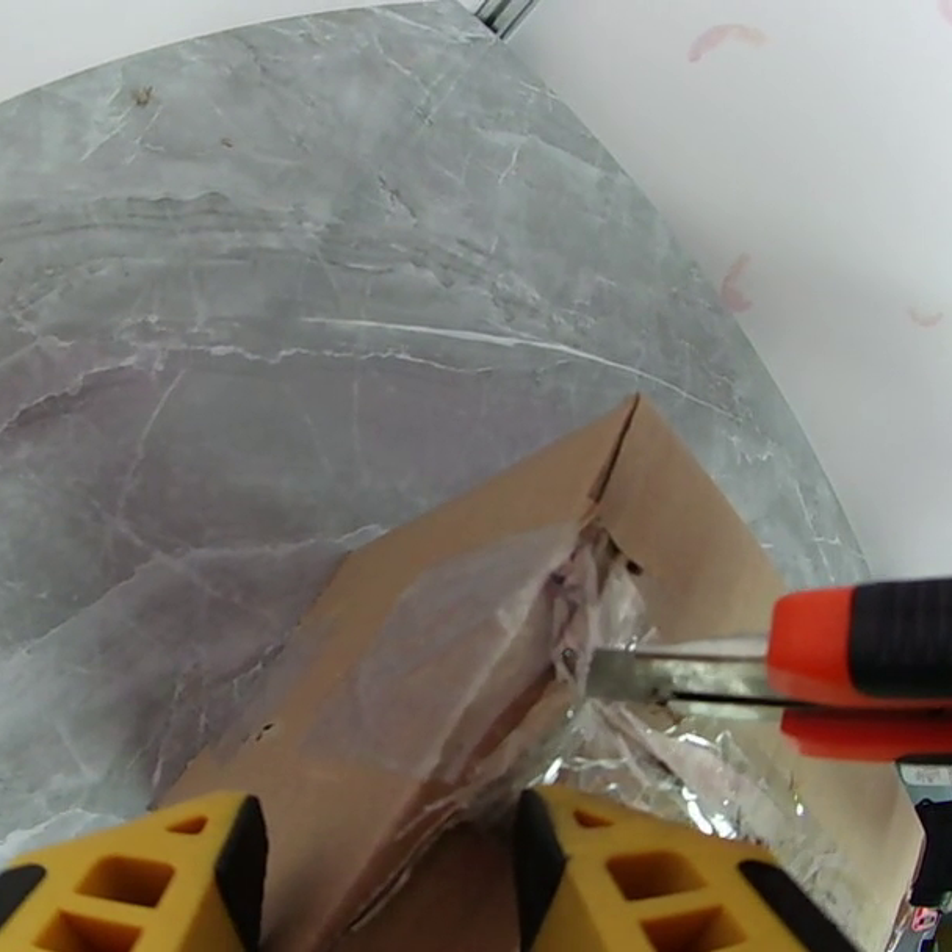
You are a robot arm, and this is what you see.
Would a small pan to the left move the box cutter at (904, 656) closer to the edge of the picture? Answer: yes
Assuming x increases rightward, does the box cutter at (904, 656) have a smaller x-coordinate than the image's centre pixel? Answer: no
